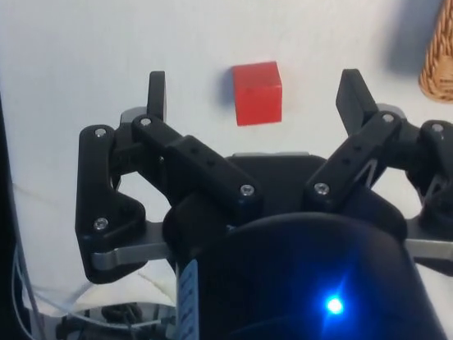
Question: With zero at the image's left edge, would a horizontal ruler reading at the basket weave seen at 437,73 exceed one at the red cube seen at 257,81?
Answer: yes

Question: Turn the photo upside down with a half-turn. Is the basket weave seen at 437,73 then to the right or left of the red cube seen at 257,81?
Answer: left

